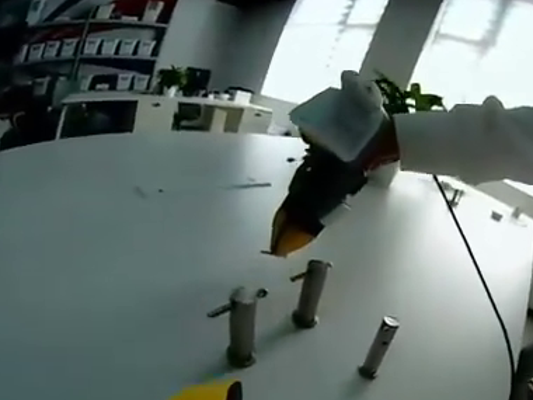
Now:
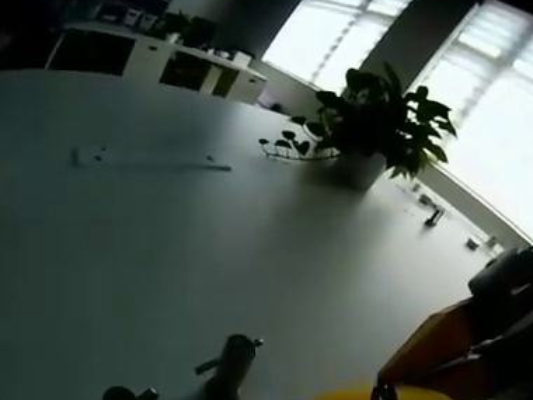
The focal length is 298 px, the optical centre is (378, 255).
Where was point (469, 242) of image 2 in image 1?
[493, 214]
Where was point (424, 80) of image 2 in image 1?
[416, 77]
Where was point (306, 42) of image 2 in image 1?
[299, 68]
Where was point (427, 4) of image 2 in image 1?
[402, 5]
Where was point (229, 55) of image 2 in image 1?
[229, 96]
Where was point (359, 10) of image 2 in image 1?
[341, 25]
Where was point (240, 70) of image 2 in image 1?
[244, 108]
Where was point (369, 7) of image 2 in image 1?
[349, 21]
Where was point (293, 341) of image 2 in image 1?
[351, 286]
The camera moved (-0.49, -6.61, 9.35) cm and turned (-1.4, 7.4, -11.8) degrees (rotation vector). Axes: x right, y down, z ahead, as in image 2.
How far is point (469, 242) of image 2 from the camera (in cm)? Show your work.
Match in image 1: (493, 214)
Lens distortion: too large to triangulate
Estimated depth ≈ 117.9 cm
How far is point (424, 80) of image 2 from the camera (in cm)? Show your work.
Match in image 1: (416, 77)
Lens distortion: too large to triangulate
Estimated depth ≈ 235.6 cm
